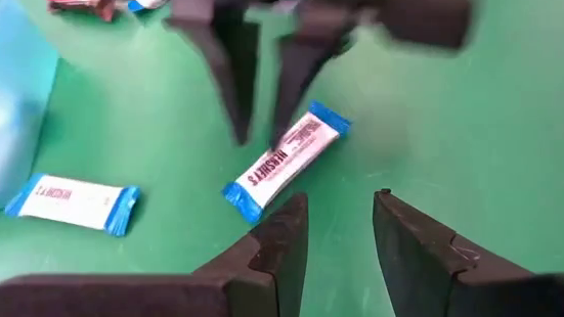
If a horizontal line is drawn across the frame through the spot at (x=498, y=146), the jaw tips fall below it.
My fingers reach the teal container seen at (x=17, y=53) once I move 25 centimeters to the left, 4 centimeters up and 18 centimeters forward.
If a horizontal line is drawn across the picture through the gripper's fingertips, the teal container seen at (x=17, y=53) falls above it.
